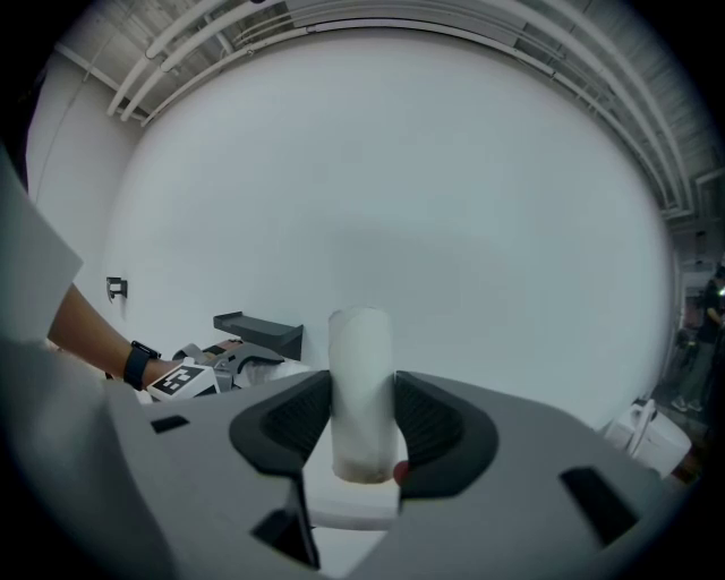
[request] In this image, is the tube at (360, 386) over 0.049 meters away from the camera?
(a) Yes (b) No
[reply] a
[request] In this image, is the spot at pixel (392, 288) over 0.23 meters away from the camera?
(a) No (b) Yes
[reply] b
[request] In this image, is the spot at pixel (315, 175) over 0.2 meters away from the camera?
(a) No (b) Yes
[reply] b
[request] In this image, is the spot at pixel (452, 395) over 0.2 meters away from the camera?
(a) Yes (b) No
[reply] b
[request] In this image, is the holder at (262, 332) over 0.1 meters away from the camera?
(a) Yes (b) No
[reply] a
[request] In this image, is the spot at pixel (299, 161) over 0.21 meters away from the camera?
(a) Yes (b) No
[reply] a
